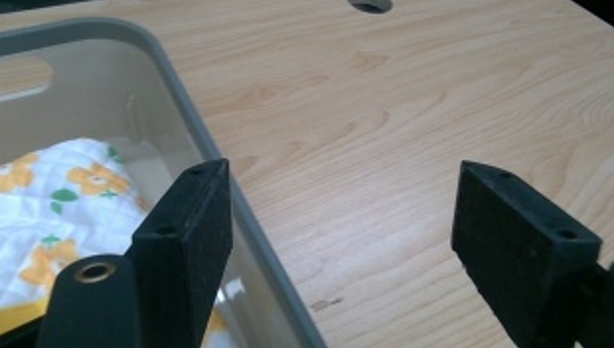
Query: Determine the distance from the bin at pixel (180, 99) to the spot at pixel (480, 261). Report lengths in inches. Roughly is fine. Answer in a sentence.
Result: The bin at pixel (180, 99) and the spot at pixel (480, 261) sit about 6 inches from each other.
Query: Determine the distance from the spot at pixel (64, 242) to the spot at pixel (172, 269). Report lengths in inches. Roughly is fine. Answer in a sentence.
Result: The spot at pixel (64, 242) and the spot at pixel (172, 269) sit about 6 inches from each other.
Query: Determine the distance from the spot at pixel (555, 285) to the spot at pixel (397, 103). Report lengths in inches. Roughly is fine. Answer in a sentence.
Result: The spot at pixel (555, 285) and the spot at pixel (397, 103) sit about 12 inches from each other.
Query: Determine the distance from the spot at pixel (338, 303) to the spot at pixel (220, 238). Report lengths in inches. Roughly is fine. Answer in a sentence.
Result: The spot at pixel (338, 303) and the spot at pixel (220, 238) sit about 7 inches from each other.
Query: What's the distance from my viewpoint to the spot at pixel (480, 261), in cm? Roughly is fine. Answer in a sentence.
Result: The estimated depth of the spot at pixel (480, 261) from the camera is 9 centimetres.
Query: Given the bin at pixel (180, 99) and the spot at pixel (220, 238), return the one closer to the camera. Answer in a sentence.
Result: Depth-wise, of the bin at pixel (180, 99) and the spot at pixel (220, 238), the nearer is the spot at pixel (220, 238).
